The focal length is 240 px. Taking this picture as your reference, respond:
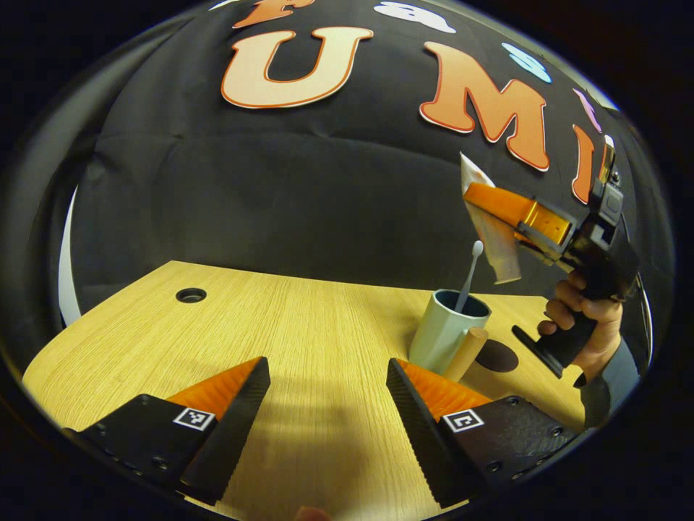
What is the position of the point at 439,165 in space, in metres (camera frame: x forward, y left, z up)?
(0.421, -0.198, 0.225)

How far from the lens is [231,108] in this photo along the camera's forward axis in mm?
336

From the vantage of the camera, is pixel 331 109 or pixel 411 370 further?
pixel 331 109

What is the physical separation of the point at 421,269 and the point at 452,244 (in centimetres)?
10.2

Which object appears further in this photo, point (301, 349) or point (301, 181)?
point (301, 181)

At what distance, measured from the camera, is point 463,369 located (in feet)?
0.731

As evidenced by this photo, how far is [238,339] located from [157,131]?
56.3 centimetres

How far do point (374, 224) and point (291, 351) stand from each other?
32.2 cm

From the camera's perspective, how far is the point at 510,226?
0.179 metres

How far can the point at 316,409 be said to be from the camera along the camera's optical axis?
0.194 m

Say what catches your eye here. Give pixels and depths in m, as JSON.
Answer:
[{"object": "wooden counter", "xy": [296, 325], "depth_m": 0.343}, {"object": "toothbrush", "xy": [466, 286], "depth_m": 0.274}, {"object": "dark coaster", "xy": [498, 356], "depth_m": 0.307}, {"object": "cup", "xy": [440, 336], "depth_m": 0.260}]

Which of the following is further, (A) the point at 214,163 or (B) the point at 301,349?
(A) the point at 214,163

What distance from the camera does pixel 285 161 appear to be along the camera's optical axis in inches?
15.90

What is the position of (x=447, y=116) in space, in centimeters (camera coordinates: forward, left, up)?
(36.4, -22.0, 34.4)

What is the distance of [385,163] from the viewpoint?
41.8 cm

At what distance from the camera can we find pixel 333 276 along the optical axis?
0.521m

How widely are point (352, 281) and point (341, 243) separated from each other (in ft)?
0.348

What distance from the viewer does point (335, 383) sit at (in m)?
0.239
